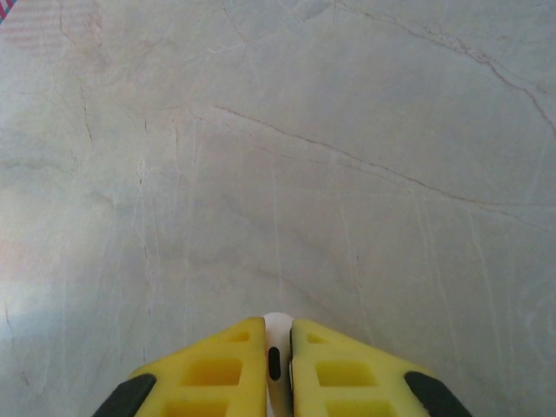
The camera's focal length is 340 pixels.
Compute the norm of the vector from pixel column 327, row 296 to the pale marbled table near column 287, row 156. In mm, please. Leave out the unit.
48
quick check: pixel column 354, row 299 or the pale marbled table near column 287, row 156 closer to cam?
pixel column 354, row 299
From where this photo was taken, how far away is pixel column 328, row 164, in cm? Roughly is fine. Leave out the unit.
11
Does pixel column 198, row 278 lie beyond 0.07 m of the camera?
Yes
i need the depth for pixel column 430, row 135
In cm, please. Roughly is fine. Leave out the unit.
10
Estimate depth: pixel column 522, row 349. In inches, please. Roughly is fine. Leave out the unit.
3
